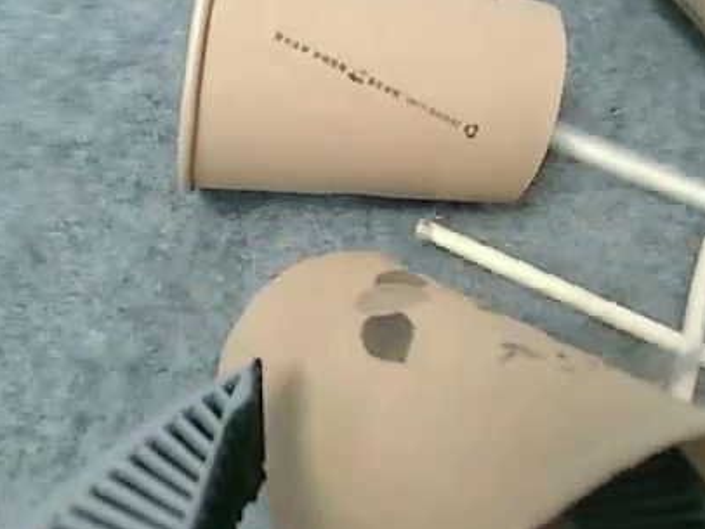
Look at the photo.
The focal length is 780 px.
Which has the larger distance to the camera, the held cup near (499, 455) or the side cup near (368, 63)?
the side cup

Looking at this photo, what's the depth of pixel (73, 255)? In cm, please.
around 21.1 cm

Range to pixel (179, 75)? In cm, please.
around 24.8 cm

